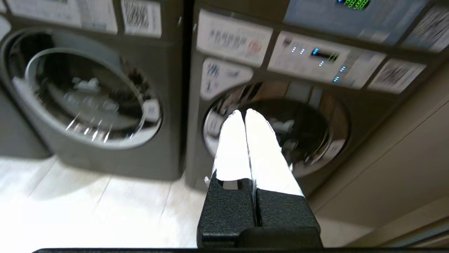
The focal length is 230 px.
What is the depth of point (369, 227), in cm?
131.2
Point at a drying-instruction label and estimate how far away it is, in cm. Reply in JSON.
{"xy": [231, 39], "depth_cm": 60.0}
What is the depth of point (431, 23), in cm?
51.3
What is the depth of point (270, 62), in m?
0.628
